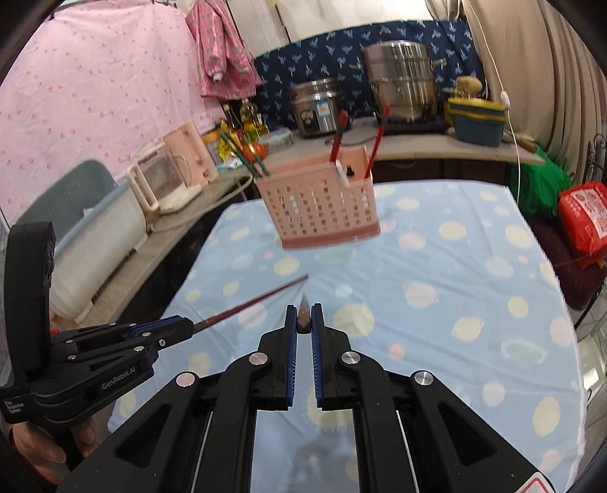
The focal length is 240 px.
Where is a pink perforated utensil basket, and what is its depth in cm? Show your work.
Pixel: (313, 209)
Endpoints: (267, 209), (373, 189)
Size in the image = √((373 − 267)² + (209 − 189)²) = 108 px
Actual size ≈ 18.1 cm
Depth = focal length × actual size / size in the image = 240 × 18.1 / 108 = 40.2 cm
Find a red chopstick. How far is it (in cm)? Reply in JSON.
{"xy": [344, 117], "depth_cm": 27.6}
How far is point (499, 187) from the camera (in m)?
0.409
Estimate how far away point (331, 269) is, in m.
0.372
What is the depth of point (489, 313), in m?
0.223
